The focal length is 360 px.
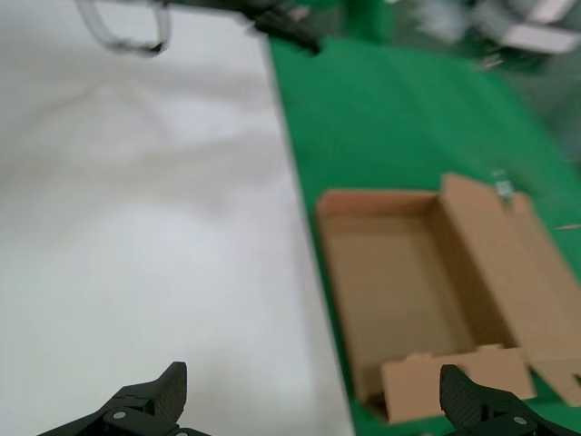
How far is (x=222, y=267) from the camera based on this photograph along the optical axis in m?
0.41

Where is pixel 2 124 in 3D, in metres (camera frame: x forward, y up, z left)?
(0.446, 0.121, 0.368)

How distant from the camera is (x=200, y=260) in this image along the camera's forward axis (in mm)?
413

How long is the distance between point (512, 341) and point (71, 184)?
549mm

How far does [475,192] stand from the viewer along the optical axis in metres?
0.55

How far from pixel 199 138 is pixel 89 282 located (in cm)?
25.2

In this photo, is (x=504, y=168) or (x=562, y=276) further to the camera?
(x=504, y=168)

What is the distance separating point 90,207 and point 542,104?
2960 millimetres

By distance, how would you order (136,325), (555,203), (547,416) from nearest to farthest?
(136,325) < (547,416) < (555,203)

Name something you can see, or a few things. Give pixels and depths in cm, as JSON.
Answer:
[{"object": "empty box", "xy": [390, 273], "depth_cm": 47.3}]

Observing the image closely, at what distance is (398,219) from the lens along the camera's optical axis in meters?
0.53

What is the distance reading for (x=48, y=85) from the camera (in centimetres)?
50.4

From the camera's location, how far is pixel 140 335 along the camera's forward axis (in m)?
0.35

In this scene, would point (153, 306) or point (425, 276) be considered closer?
point (153, 306)

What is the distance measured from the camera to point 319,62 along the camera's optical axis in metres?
0.72

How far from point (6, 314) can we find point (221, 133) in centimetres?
34.4

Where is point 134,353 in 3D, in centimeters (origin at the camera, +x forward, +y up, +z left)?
(34.2, -12.9, 15.2)

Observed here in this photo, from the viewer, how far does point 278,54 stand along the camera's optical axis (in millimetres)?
703
